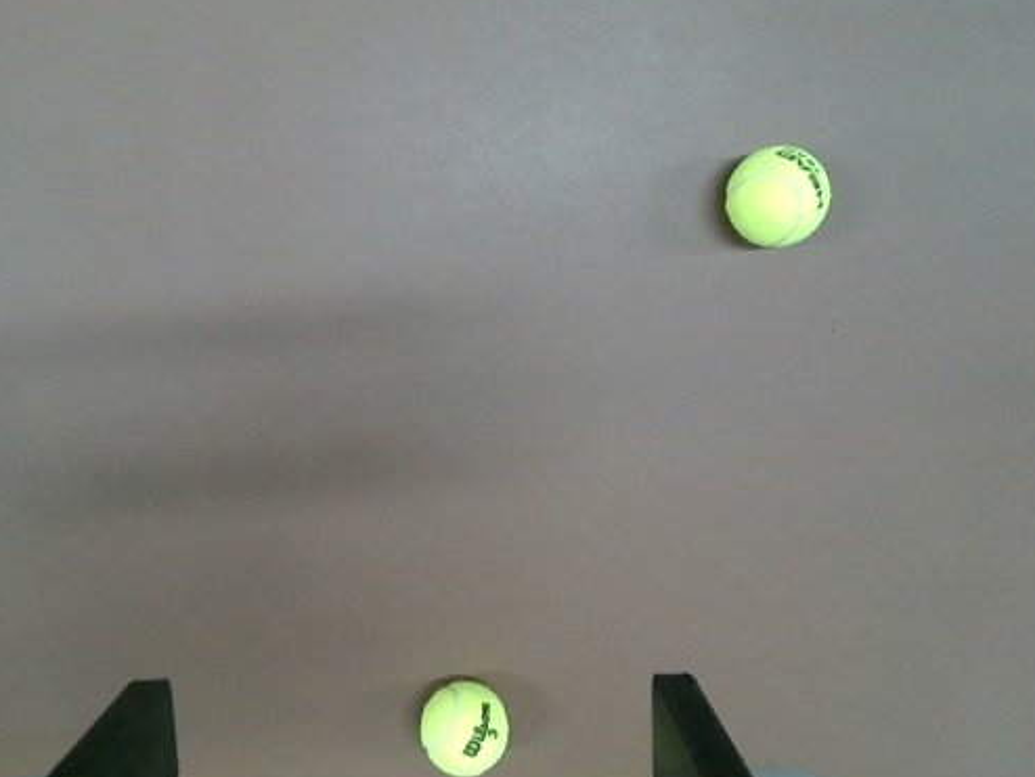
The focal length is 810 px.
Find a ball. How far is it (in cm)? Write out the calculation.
Position in the image: (778, 202)
Edge pixels: (743, 161), (812, 231)
Size in pixels = sqrt((812 - 743)^2 + (231 - 161)^2) = 98 px
Real size ≈ 6.5 cm
Depth = focal length * real size / size in pixels = 810 * 6.5 / 98 = 53.7 cm
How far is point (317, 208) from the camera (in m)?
0.569
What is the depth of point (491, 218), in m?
0.575
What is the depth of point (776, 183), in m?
0.523
